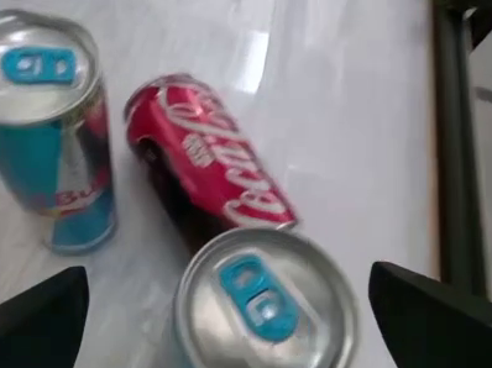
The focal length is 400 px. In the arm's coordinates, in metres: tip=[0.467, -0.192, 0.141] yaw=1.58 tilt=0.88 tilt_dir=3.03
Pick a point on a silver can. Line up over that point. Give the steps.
Silver can: pixel (261, 326)
Where the gripper would land: (225, 293)
Offset right in the image ≈ 0.010 m
Offset up in the image ≈ -0.009 m
Image right, in the arm's axes = (cos(yaw), sin(yaw)) = (cos(1.58), sin(1.58)) = (-0.009, 1.000)
Image up, in the arm's axes = (-sin(yaw), cos(yaw)) = (-1.000, -0.009)
Move = offset right × image right + offset up × image up = 0.010 × (-0.009, 1.000) + (-0.009) × (-1.000, -0.009) = (0.009, 0.010) m
Goal = tip + move = (0.467, -0.192) + (0.009, 0.010) = (0.476, -0.182) m
Length of the move = √(0.009² + 0.010²) = 0.013 m
Lined up to begin with (within 0.02 m)? 0.013 < 0.02, so yes
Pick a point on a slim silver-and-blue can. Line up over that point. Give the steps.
Slim silver-and-blue can: pixel (25, 69)
Where the gripper would land: (225, 293)
Offset right in the image ≈ -0.067 m
Offset up in the image ≈ 0.075 m
Image right, in the arm's axes = (cos(yaw), sin(yaw)) = (cos(1.58), sin(1.58)) = (-0.009, 1.000)
Image up, in the arm's axes = (-sin(yaw), cos(yaw)) = (-1.000, -0.009)
Move = offset right × image right + offset up × image up = -0.067 × (-0.009, 1.000) + 0.075 × (-1.000, -0.009) = (-0.074, -0.068) m
Goal = tip + move = (0.467, -0.192) + (-0.074, -0.068) = (0.393, -0.260) m
Length of the move = √((-0.074)² + (-0.068)²) = 0.100 m
Lined up to begin with (within 0.02 m)? 0.100 ≥ 0.02, so no
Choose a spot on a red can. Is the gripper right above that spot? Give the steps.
Red can: pixel (220, 195)
Where the gripper would land: (225, 293)
Offset right in the image ≈ 0.016 m
Offset up in the image ≈ 0.074 m
Image right, in the arm's axes = (cos(yaw), sin(yaw)) = (cos(1.58), sin(1.58)) = (-0.009, 1.000)
Image up, in the arm's axes = (-sin(yaw), cos(yaw)) = (-1.000, -0.009)
Move = offset right × image right + offset up × image up = 0.016 × (-0.009, 1.000) + 0.074 × (-1.000, -0.009) = (-0.074, 0.015) m
Goal = tip + move = (0.467, -0.192) + (-0.074, 0.015) = (0.393, -0.177) m
Length of the move = √((-0.074)² + 0.015²) = 0.076 m
Lined up (within 0.02 m)? 0.076 ≥ 0.02, so no
